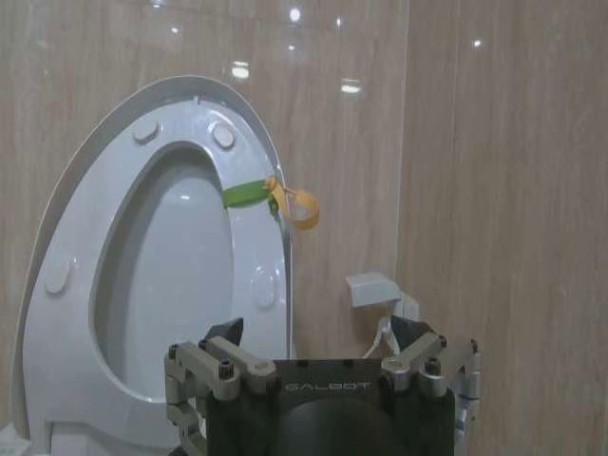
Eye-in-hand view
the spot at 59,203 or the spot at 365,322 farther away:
The spot at 365,322.
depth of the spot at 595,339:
0.305 m.
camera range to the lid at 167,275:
0.521 m.
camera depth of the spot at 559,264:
0.350 m.
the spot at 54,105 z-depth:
0.767 m.
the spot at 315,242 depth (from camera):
0.819 m.
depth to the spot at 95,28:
0.788 m.
